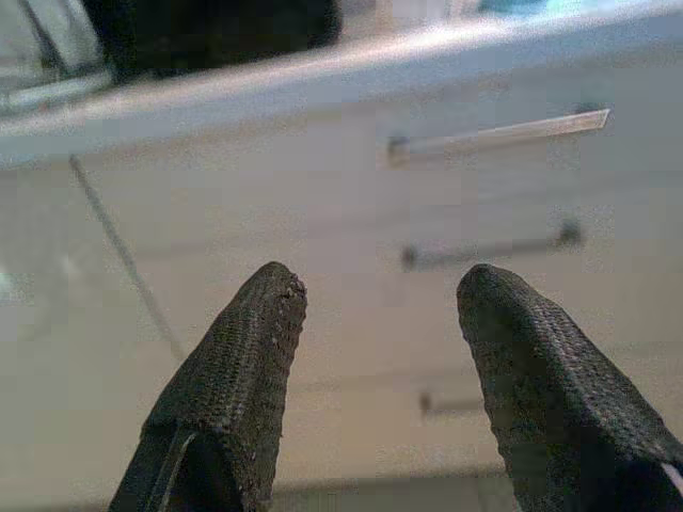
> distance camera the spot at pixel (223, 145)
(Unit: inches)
~15.9 inches
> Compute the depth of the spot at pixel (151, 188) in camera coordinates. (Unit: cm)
~43.5 centimeters
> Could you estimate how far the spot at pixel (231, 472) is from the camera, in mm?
~60 millimeters
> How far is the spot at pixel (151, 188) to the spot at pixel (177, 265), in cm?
~9.6 centimeters
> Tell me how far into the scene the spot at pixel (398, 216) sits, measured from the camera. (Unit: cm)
~44.4 centimeters
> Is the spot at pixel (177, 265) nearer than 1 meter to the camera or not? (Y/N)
Y
